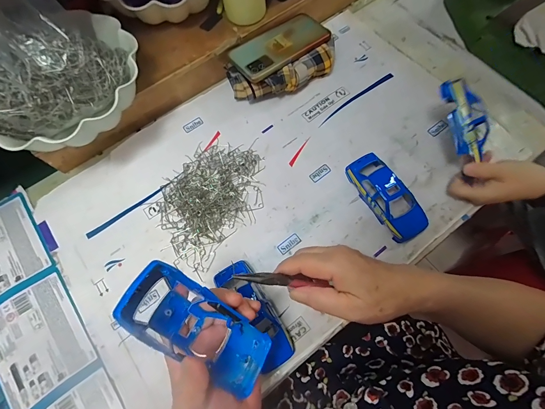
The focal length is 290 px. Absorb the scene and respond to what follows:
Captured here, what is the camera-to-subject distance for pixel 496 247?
3.406 ft

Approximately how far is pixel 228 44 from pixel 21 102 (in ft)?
0.938

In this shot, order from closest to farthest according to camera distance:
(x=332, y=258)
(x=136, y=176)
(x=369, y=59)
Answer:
(x=332, y=258)
(x=136, y=176)
(x=369, y=59)

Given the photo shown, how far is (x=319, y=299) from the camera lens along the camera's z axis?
0.861ft

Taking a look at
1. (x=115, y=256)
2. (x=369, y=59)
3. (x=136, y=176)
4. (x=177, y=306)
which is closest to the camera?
(x=177, y=306)

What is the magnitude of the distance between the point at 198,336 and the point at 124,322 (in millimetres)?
75

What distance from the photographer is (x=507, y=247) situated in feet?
3.276

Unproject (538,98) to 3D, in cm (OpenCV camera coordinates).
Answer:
(43.7, -17.4, 47.2)

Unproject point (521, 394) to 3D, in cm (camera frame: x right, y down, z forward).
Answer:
(17.8, 13.5, 20.5)

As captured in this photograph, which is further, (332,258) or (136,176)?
(136,176)

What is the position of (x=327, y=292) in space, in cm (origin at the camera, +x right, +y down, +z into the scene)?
(5.1, 8.1, 26.6)

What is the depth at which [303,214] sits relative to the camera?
413 mm

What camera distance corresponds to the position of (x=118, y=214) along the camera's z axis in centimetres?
42.7

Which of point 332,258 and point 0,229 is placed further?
point 0,229

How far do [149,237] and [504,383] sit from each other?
1.342 ft

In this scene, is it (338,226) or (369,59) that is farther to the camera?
(369,59)

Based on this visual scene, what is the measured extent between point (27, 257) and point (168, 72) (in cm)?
33.2

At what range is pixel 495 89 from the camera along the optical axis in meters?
0.473

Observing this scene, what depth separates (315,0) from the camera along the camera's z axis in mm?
497

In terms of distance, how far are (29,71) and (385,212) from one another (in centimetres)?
45.3

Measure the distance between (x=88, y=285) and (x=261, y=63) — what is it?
1.311ft

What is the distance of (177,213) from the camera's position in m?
0.419

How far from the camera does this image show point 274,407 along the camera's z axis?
391mm
